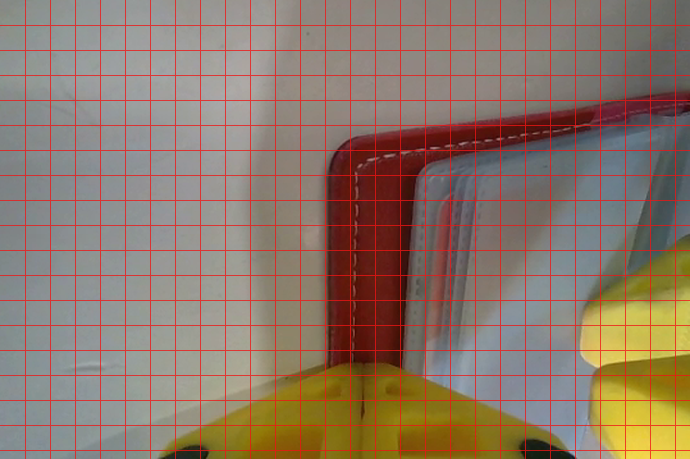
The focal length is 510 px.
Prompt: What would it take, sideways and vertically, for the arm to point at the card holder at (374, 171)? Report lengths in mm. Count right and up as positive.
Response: (+1, +43)

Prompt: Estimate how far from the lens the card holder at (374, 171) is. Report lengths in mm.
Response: 78

